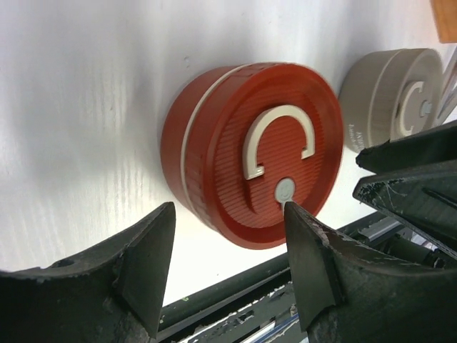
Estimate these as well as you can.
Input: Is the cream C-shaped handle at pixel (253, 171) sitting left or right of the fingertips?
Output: right
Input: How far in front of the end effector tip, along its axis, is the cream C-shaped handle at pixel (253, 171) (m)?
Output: ~0.020m
